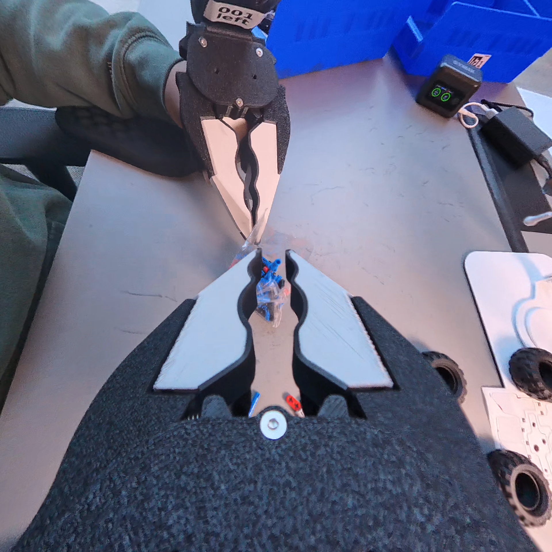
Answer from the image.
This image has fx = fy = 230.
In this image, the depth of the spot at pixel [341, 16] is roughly thirteen inches.
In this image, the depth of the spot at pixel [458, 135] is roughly sixteen inches.
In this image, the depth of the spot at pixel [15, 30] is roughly nine inches.
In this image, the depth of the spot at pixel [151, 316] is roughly nine inches.
